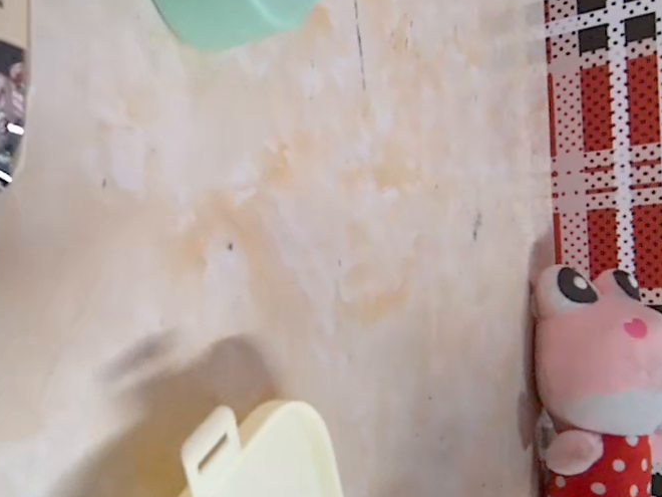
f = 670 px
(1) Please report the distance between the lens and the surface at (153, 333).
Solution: Looks like 0.170 m.
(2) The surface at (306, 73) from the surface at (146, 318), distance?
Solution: Straight line: 0.117 m.
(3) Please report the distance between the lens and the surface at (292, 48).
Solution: Its depth is about 0.242 m.
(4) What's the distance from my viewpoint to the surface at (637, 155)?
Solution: It's about 0.651 m away.
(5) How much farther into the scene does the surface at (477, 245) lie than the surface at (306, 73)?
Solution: 0.174 m farther.
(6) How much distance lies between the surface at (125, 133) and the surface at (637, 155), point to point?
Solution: About 0.570 m apart.
